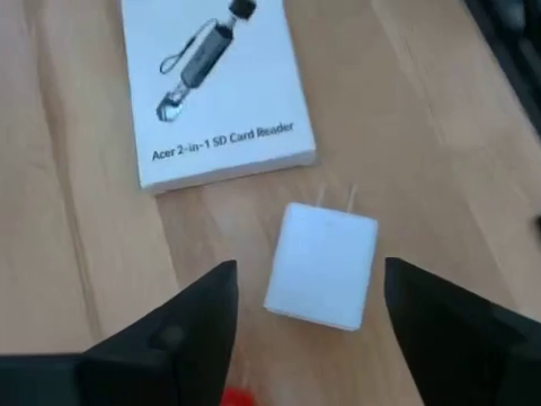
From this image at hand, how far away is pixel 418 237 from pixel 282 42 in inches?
4.40

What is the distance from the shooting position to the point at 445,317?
73mm

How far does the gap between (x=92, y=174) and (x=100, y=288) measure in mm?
58

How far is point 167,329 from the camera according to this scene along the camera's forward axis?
65 mm

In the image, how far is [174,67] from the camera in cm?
17.9

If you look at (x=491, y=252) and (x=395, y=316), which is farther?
(x=491, y=252)

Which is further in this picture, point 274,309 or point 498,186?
point 498,186

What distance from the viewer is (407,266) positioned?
0.097 m

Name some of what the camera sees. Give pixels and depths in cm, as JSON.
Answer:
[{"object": "card reader", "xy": [215, 90], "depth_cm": 17.4}]

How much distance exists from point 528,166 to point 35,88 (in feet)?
0.840

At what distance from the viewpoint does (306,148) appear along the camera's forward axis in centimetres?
16.3

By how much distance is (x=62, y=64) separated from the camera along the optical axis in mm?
204

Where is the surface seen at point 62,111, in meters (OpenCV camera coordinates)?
(-0.112, -0.050, 0.197)

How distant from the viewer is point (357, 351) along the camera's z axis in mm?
155

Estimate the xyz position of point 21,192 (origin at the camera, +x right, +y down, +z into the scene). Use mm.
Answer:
(-129, -6, 189)

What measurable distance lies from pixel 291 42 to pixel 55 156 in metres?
0.134

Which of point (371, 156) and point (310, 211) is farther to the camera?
point (371, 156)

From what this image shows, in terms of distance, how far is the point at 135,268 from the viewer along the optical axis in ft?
0.569
